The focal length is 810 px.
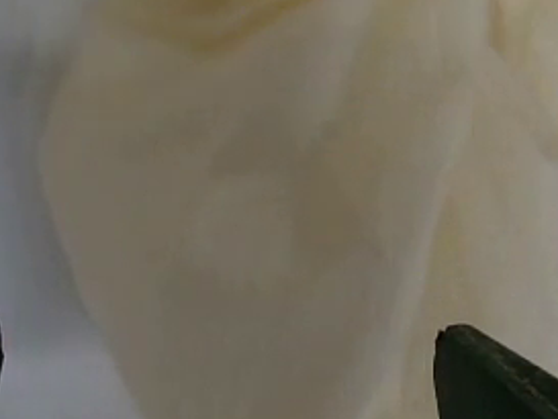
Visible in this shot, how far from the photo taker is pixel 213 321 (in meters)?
0.250

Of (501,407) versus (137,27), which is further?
(137,27)

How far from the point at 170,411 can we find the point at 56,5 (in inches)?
5.15

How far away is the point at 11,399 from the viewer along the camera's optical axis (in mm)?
241

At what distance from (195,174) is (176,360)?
61mm

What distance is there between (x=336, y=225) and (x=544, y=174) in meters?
0.082

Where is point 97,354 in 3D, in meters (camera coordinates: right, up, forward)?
(-0.057, -0.046, 0.248)

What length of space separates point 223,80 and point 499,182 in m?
0.109

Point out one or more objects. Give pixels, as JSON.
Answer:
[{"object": "jacket", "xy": [450, 156]}]

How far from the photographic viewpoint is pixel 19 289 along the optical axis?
0.756 feet

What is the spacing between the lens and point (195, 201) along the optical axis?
0.236m

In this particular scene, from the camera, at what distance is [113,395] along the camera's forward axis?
25.6 centimetres

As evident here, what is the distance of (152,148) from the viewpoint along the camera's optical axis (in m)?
0.227

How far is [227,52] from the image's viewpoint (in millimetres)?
225

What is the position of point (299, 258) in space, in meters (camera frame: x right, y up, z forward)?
(0.006, -0.016, 0.254)

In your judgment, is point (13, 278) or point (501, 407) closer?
point (501, 407)

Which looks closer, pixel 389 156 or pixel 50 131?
pixel 50 131

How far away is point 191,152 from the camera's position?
23.1 centimetres
